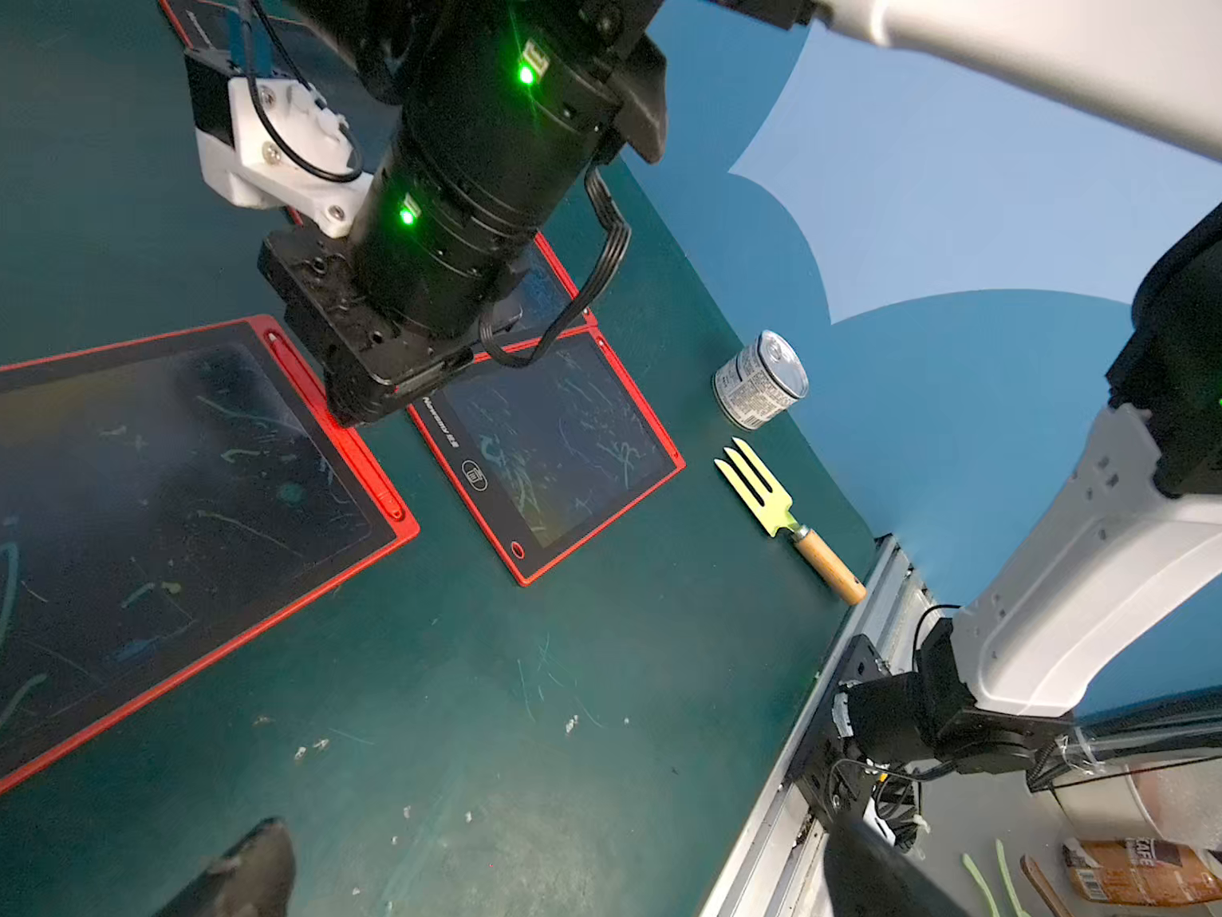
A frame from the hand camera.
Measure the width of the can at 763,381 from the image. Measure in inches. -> Probably around 3.5 inches.
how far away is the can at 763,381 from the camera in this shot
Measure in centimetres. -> Its depth is about 50.9 centimetres.
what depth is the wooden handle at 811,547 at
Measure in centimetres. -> Estimated at 50.7 centimetres.
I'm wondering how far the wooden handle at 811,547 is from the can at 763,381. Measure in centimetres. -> 15.4 centimetres
